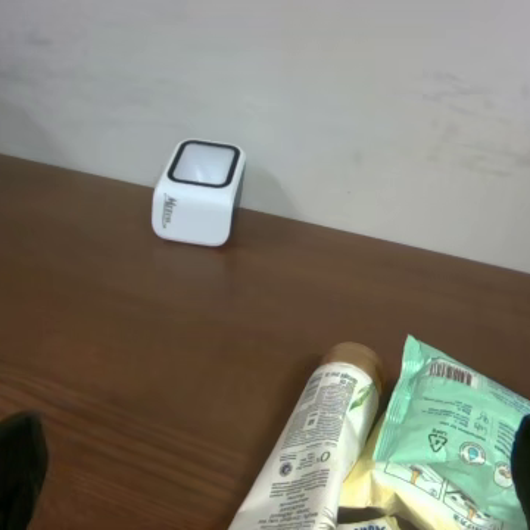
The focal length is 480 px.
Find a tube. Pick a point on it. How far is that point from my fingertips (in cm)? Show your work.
Where the fingertips would meet: pixel (275, 438), depth: about 9.5 cm
Tube: pixel (292, 499), depth: about 24.1 cm
Forward = object depth - fingertip depth = 24.1 - 9.5 = 14.6 cm
Right of the fingertips: about 0.8 cm
Down from the fingertips: about 8.5 cm
Distance = sqrt(forward^2 + right^2 + down^2) = sqrt(14.6^2 + 0.8^2 + 8.5^2) = 16.9 cm
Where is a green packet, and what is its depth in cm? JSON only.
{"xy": [455, 414], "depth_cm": 25.2}
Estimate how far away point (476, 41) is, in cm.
50.4
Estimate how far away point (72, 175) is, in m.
0.70
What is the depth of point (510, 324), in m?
0.48
